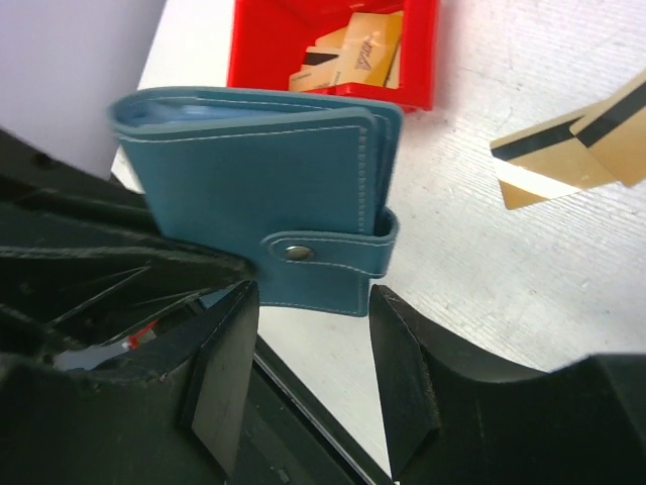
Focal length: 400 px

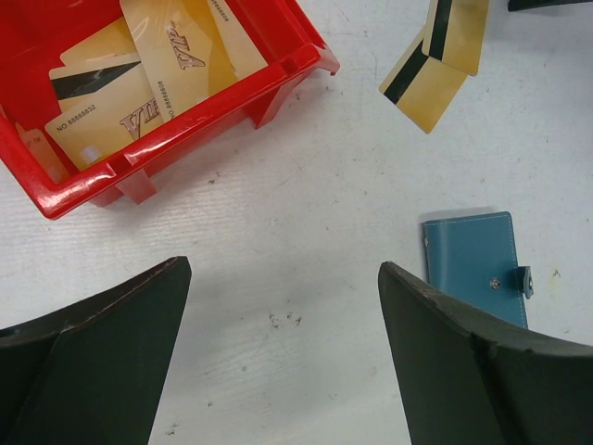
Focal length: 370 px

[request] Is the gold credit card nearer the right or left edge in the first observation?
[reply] Right.
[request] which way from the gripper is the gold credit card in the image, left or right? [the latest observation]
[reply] Right.
